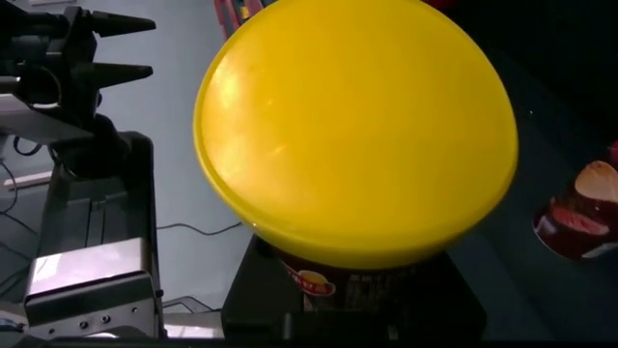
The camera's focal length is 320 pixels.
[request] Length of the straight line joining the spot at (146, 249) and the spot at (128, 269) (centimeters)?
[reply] 3.1
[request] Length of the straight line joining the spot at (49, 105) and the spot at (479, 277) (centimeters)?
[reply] 50.7
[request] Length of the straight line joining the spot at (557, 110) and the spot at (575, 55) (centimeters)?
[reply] 6.0
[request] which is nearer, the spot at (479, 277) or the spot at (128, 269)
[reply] spot at (479, 277)
